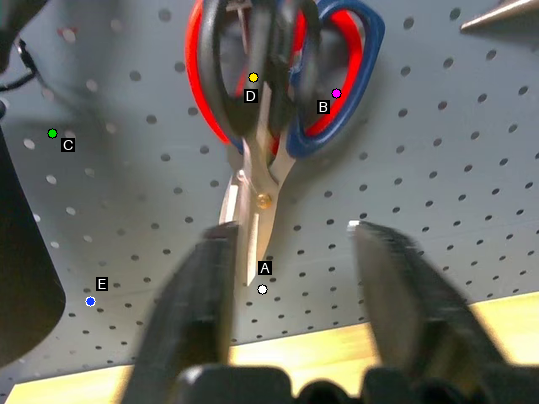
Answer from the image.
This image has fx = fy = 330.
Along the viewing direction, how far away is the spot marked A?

Looks like 28.1cm.

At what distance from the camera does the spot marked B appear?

Looks like 18.5cm.

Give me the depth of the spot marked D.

Close to 13.0cm.

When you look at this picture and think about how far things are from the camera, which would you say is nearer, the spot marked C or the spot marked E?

The spot marked C sits closer.

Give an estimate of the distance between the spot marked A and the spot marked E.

Around 14.8cm.

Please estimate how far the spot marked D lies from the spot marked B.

My estimate is 7.1cm.

